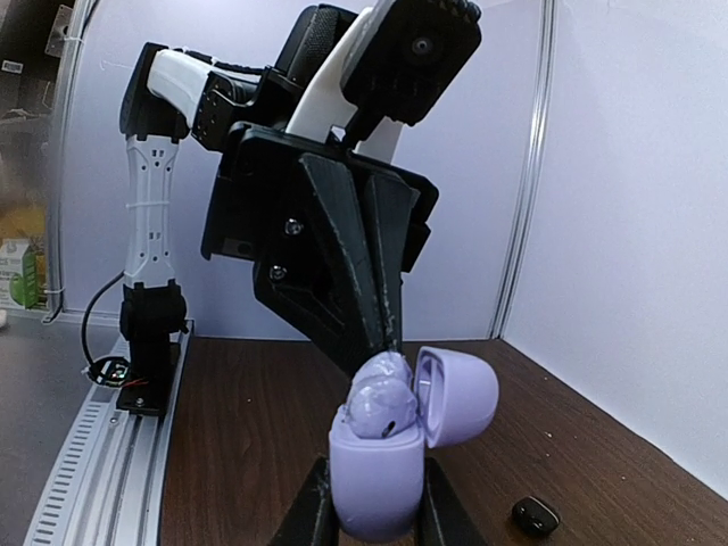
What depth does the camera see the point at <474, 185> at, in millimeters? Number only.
834

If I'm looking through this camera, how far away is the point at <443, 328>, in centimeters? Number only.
90.7

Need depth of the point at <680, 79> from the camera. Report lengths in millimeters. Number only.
477

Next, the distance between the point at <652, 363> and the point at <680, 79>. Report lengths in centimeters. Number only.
51.6

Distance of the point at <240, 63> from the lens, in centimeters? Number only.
60.5

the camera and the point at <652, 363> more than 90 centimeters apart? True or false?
false

